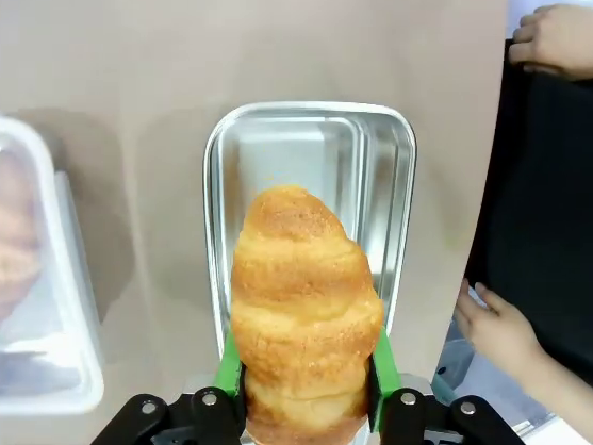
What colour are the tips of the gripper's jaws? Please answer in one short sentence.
The tips of the gripper's jaws are green.

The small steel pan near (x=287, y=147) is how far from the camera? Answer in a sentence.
Seen from the camera, the small steel pan near (x=287, y=147) lies at a depth of 26.2 centimetres.

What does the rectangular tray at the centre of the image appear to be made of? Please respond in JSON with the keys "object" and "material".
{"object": "rectangular tray", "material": "metal"}

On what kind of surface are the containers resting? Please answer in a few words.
A plain beige tabletop

